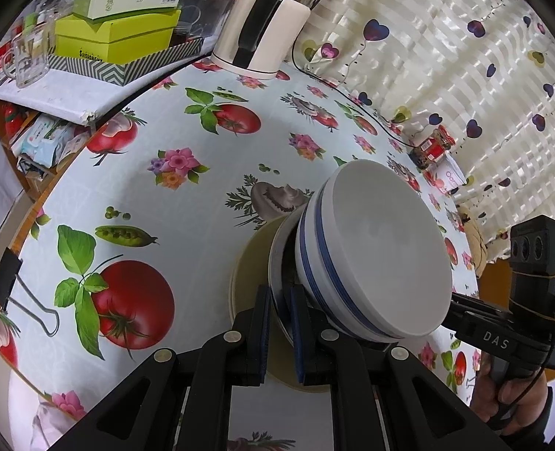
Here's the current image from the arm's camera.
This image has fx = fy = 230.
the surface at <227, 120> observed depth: 26.9 cm
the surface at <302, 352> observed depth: 6.9 cm
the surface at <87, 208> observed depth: 14.6 cm
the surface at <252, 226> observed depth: 21.0 cm
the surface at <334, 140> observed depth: 35.8 cm
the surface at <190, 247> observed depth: 17.5 cm
